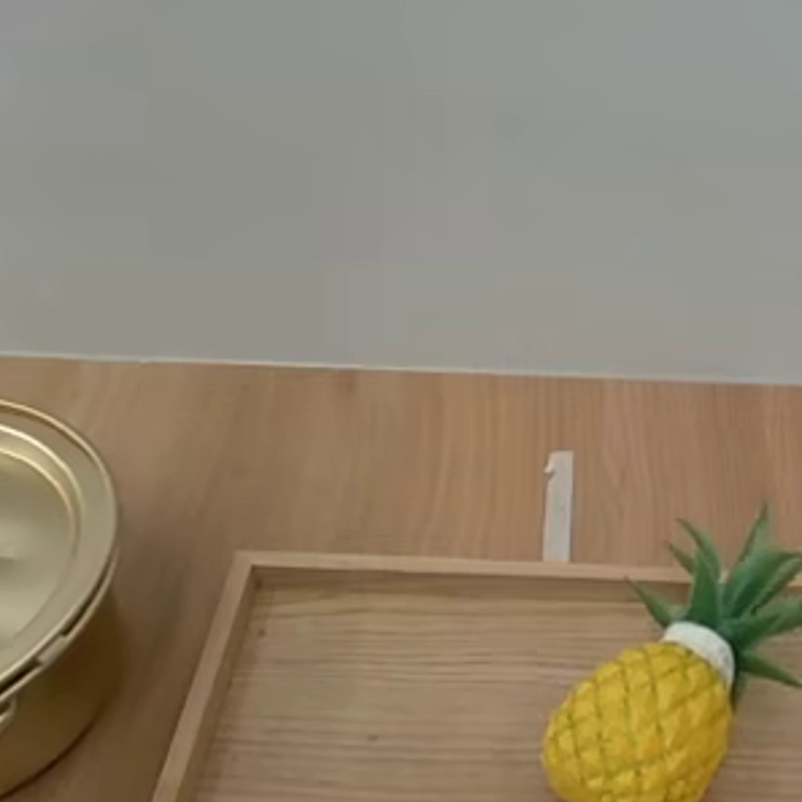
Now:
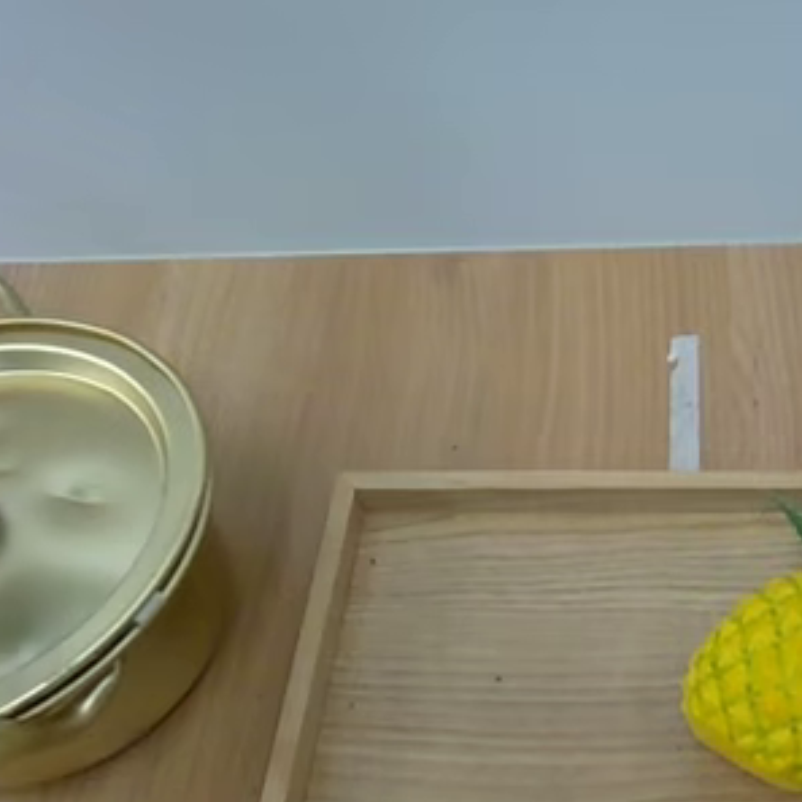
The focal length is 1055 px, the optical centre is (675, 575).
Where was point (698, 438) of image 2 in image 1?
[568, 538]
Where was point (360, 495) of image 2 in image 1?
[255, 571]
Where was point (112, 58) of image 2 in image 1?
[58, 178]
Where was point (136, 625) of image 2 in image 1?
[37, 664]
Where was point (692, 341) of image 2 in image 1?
[568, 456]
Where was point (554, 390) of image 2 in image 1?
[441, 492]
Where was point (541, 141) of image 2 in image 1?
[442, 278]
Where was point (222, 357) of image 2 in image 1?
[130, 448]
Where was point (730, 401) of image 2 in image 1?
[599, 508]
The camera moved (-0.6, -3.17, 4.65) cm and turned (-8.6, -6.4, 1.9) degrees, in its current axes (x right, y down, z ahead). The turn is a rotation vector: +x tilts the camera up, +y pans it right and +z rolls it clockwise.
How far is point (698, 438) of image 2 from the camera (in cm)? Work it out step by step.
Same point in image 1: (568, 538)
Lens distortion: small
Corrected for the turn = (568, 538) rotated by (8.6, 6.4, -1.9) degrees = (682, 380)
Disparity in y = 380 - 438 = -58 px
Pixels from centre = 380 - 575 = -195 px
Depth = (focal length × move down - pixels from centre × move ahead) / disparity = (1055 × (-3.17) - (-195) × 4.65) / (-58) = (-3344.35 - (-906.75)) / (-58) = -2437.6 / (-58) = 42.0 cm
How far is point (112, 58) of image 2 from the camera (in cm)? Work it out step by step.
Same point in image 1: (58, 178)
Lens distortion: too large to triangulate
Estimated depth ≈ 40.9 cm
